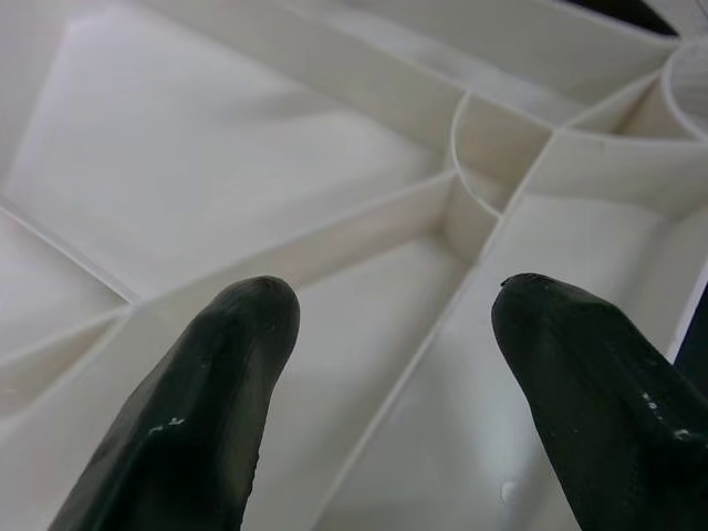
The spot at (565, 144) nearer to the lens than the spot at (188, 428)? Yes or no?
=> No.
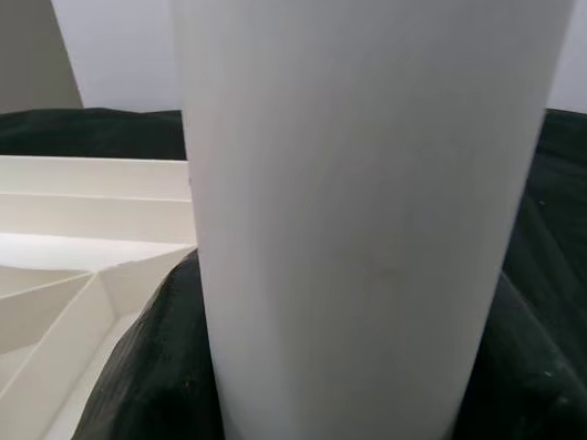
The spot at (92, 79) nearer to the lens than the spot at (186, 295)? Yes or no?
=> No.
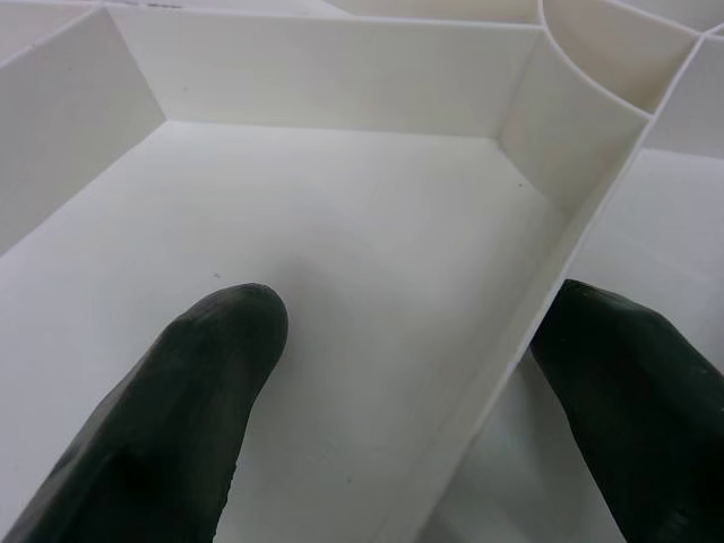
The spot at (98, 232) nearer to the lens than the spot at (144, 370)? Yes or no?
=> No.
